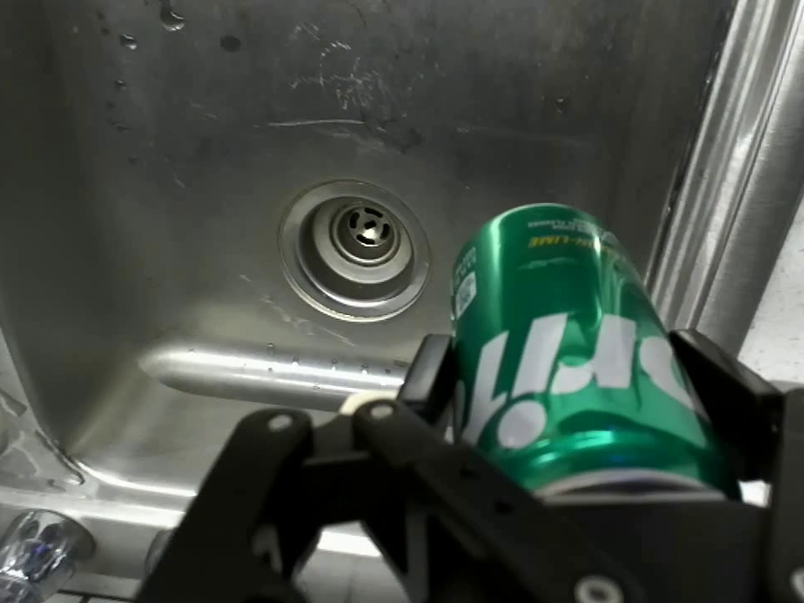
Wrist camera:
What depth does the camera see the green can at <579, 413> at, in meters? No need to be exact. Around 0.12 meters.
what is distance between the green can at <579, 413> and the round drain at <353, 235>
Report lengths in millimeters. Best guess: 373 millimeters.
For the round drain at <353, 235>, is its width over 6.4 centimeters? Yes
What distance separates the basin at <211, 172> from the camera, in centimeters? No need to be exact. Its depth is about 43 centimeters.
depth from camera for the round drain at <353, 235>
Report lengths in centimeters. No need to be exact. Roughly 47 centimeters.
